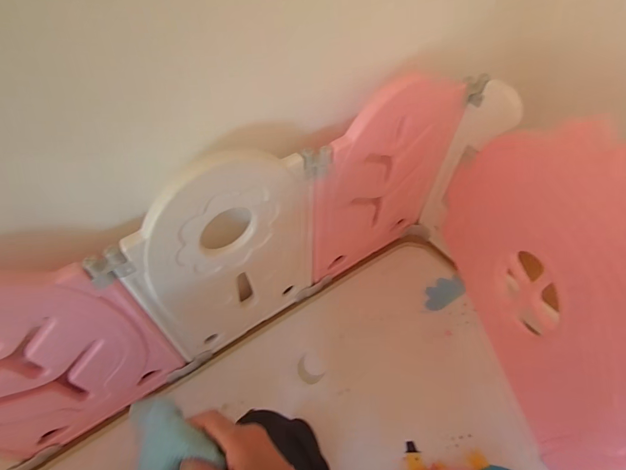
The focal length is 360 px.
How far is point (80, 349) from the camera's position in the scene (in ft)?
2.035

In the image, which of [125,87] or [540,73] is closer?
[125,87]

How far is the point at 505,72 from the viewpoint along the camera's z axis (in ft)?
2.702

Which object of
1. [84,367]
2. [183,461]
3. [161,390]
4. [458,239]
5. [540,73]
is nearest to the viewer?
[183,461]

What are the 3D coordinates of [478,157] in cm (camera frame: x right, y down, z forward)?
(37.0, -17.4, 86.9)

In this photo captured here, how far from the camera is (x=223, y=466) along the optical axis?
1.036 ft

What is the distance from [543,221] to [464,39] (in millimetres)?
426

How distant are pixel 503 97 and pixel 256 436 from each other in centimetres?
77.3

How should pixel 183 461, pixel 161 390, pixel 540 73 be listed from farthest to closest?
1. pixel 161 390
2. pixel 540 73
3. pixel 183 461

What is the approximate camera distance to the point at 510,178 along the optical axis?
772mm

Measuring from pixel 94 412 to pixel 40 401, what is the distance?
0.161 meters

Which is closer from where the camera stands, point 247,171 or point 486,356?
point 247,171

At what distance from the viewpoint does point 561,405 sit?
2.452ft

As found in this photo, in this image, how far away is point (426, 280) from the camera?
108.7cm

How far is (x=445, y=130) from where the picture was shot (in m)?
0.876

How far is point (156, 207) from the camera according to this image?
1.731ft

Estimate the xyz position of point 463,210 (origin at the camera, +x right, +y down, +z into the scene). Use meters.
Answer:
(0.372, -0.060, 0.961)

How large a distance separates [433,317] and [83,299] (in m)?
0.839

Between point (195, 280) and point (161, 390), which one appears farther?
point (161, 390)

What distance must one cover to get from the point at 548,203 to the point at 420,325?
45.3 centimetres

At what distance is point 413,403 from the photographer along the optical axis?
2.917 ft

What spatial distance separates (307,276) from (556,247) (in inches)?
21.62

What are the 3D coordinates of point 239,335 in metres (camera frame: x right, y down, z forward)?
(-0.202, 0.274, 0.974)
